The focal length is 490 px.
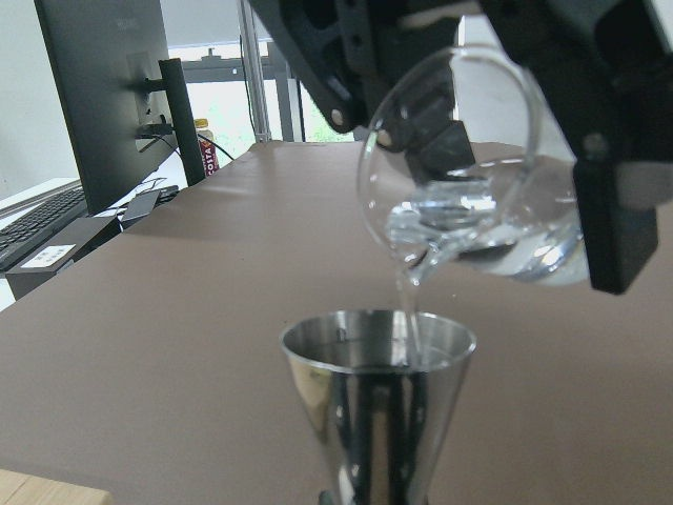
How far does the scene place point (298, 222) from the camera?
2.474 feet

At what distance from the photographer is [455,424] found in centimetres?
36.6

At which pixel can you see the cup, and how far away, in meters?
(380, 390), 0.101 meters

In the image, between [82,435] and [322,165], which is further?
[322,165]

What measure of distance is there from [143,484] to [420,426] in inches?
11.86

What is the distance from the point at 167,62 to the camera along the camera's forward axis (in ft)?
2.965

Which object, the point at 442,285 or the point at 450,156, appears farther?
the point at 442,285

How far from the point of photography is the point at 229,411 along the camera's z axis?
39.5 cm

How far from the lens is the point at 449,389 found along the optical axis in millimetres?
109

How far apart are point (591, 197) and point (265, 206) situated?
2.450 feet

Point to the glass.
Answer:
(474,179)

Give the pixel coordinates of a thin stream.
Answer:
(410,306)

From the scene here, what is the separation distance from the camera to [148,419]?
15.49 inches

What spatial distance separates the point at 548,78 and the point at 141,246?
697mm

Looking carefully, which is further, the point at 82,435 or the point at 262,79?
the point at 262,79

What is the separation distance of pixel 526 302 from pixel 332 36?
0.425m

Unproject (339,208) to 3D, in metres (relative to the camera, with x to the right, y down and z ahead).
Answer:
(0.003, -0.075, 0.794)

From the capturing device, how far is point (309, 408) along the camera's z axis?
11.1 centimetres

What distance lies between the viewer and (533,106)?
4.18 inches

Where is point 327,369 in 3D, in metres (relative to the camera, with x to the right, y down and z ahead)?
(-0.002, 0.024, 0.101)
